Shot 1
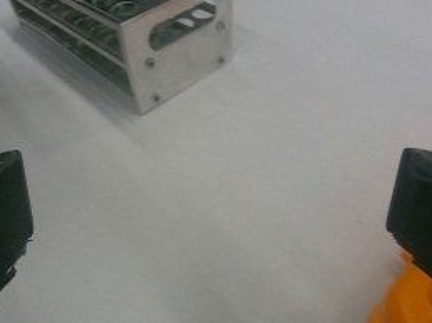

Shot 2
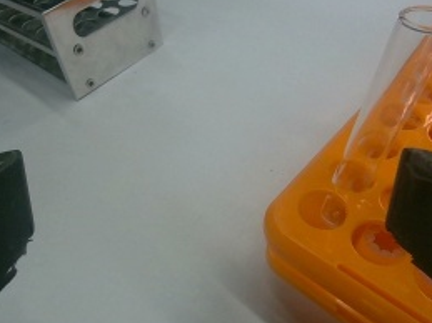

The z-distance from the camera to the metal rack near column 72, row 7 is 24.9 cm.
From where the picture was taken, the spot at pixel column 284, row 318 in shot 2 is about 16.4 cm away.
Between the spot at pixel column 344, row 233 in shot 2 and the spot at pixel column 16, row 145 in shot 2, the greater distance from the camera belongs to the spot at pixel column 16, row 145 in shot 2.
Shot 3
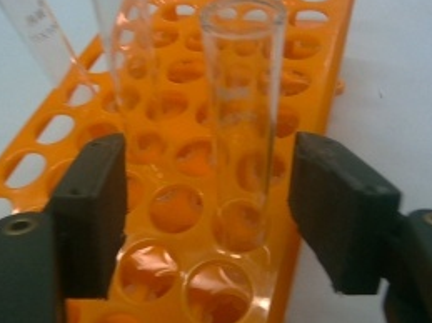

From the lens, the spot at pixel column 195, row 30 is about 18.3 cm away.
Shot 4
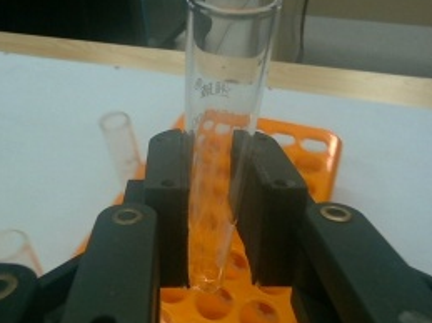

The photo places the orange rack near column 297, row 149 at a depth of 26.0 cm.
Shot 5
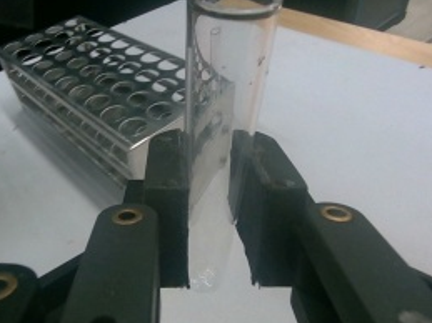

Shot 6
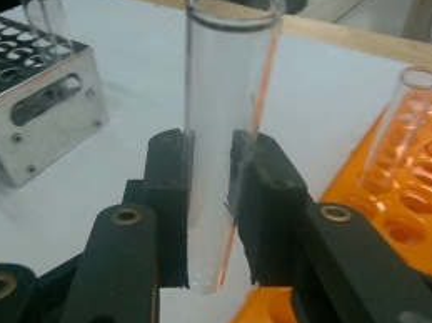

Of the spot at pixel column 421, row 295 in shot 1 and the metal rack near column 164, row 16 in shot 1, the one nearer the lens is the spot at pixel column 421, row 295 in shot 1.
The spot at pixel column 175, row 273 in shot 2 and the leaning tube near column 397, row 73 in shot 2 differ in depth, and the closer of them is the leaning tube near column 397, row 73 in shot 2.
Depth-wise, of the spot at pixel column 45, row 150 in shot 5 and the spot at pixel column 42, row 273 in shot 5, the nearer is the spot at pixel column 42, row 273 in shot 5.
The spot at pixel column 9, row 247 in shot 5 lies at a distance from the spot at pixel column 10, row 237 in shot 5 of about 1.0 cm.
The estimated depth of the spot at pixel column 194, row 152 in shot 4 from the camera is 7.9 cm.
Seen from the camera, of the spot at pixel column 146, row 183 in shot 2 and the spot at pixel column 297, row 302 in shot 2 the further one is the spot at pixel column 146, row 183 in shot 2.
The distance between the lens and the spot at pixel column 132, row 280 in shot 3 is 10.9 cm.
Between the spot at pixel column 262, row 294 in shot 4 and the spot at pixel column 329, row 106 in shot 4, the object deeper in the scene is the spot at pixel column 329, row 106 in shot 4.
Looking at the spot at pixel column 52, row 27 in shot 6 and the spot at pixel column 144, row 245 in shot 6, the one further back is the spot at pixel column 52, row 27 in shot 6.
